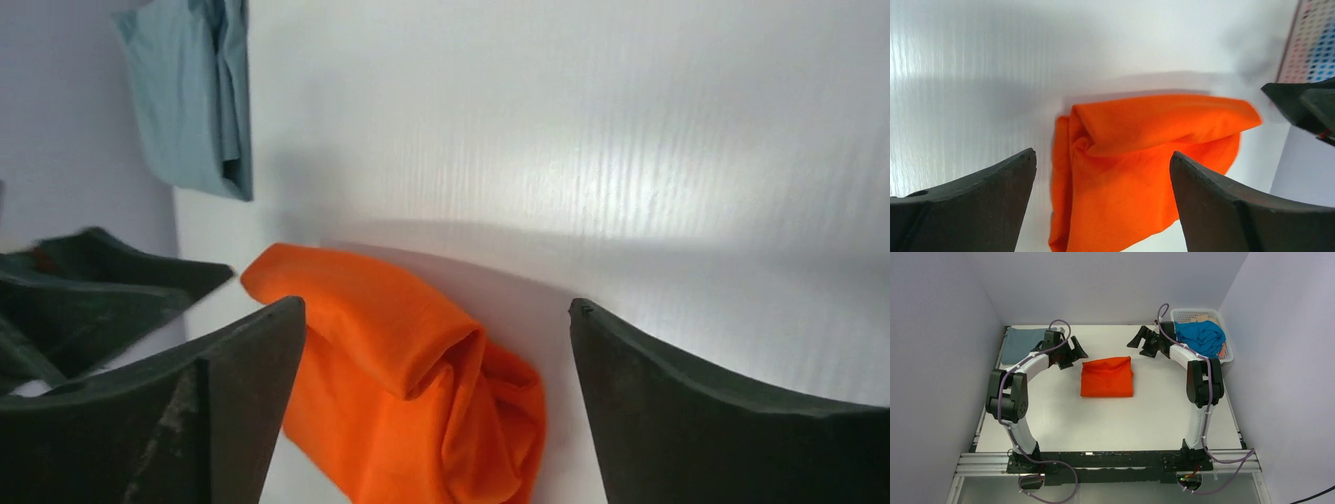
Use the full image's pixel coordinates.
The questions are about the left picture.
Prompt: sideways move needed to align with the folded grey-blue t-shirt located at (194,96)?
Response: Left by 25.7 cm

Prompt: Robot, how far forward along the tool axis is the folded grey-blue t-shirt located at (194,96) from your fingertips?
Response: 33.0 cm

